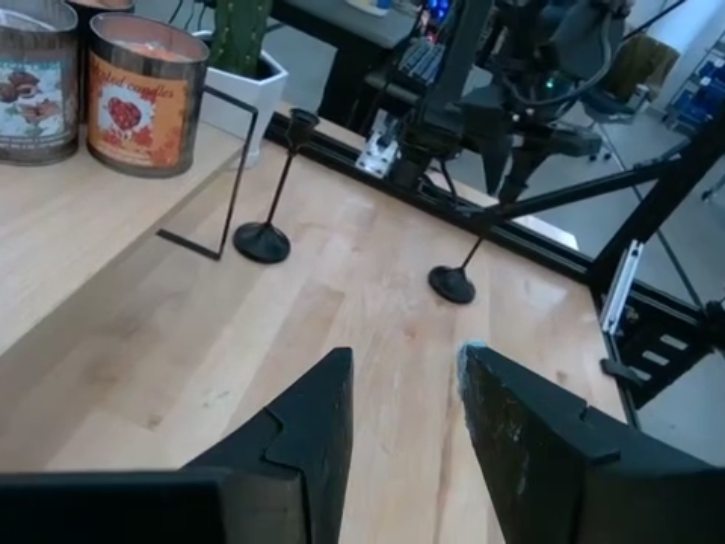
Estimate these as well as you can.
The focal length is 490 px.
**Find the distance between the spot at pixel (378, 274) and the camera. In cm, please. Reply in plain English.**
Somewhere near 63.1 cm.

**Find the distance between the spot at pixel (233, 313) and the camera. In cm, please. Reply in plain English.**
Somewhere near 48.9 cm.

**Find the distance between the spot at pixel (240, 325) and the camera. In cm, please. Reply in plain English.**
Somewhere near 48.1 cm.

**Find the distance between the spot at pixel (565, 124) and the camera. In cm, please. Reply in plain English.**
Somewhere near 50.4 cm.

